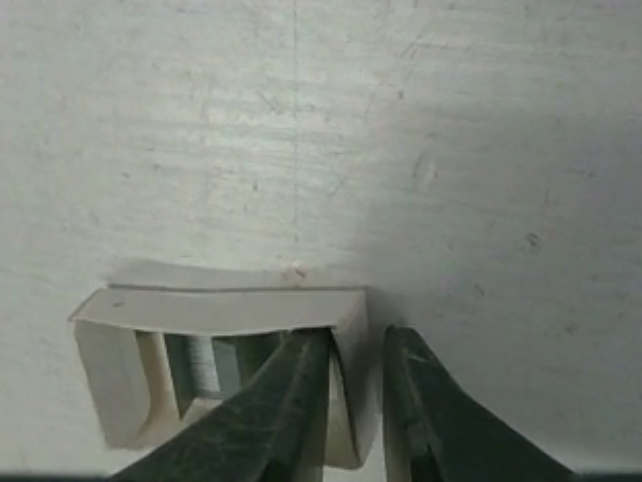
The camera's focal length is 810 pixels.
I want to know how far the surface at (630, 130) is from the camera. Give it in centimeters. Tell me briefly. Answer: In camera coordinates, the surface at (630, 130) has a depth of 12.3 centimeters.
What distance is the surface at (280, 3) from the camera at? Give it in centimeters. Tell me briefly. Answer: From the viewpoint of this photo, the surface at (280, 3) is 12.9 centimeters away.
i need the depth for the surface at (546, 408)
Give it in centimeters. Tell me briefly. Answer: The estimated depth of the surface at (546, 408) from the camera is 14.7 centimeters.
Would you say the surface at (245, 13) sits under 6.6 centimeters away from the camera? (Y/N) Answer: N
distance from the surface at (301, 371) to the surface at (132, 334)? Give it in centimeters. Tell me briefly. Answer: Straight-line distance, the surface at (301, 371) to the surface at (132, 334): 5.1 centimeters.
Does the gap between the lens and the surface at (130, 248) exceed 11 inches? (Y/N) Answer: N
